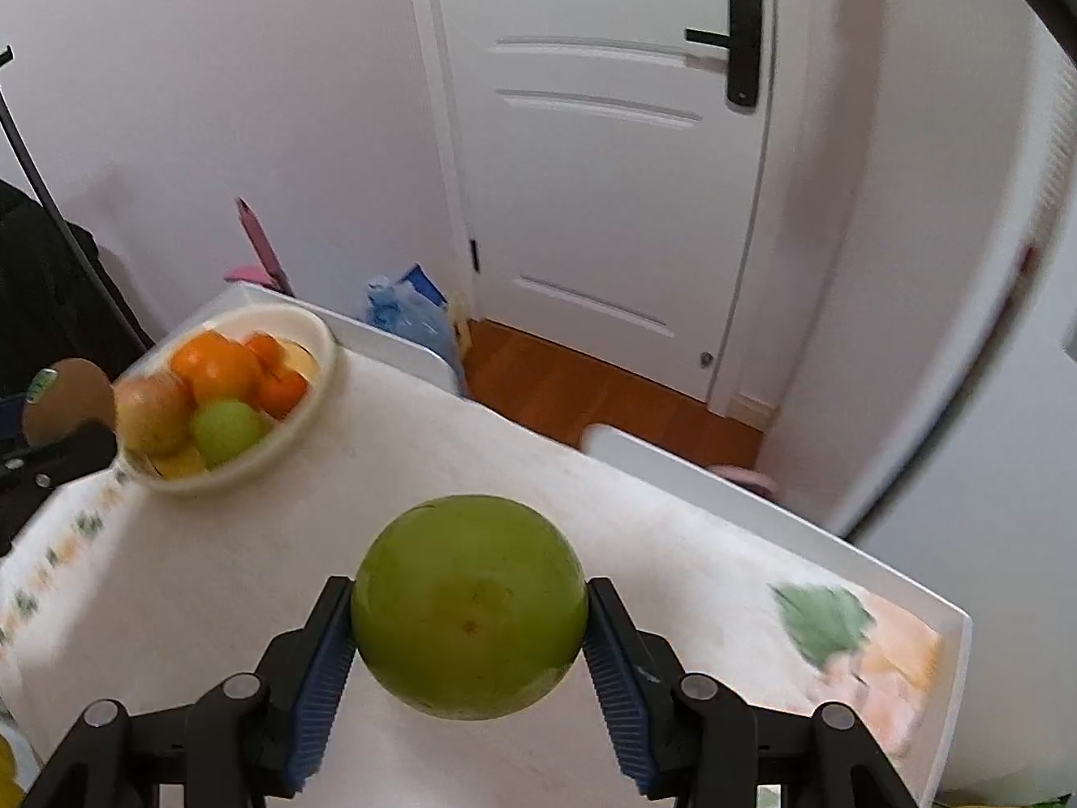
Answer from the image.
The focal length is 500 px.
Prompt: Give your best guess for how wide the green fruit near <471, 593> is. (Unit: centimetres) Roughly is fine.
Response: approx. 5 cm

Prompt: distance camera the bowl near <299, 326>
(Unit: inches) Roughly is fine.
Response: approx. 16 in

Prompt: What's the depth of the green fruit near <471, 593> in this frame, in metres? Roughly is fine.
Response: approx. 0.09 m

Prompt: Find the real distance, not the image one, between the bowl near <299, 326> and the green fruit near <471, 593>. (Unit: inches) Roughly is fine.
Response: approx. 14 in

